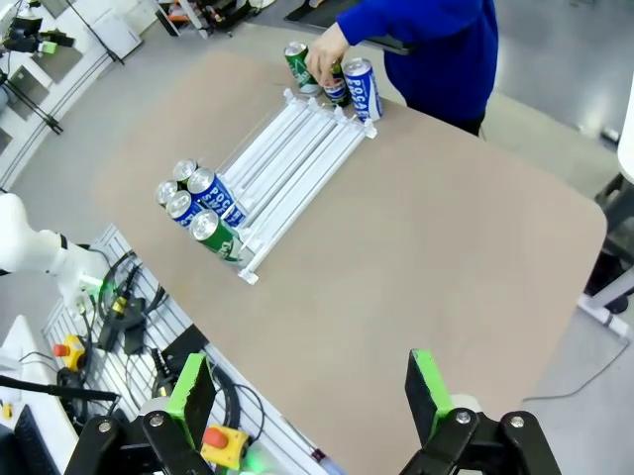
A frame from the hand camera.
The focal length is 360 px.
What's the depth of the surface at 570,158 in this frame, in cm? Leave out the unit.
144.7

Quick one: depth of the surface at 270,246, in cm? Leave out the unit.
64.3

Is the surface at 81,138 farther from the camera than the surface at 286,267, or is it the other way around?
surface at 81,138

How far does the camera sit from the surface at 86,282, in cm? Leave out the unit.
86.5

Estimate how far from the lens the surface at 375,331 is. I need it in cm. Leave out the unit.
53.5

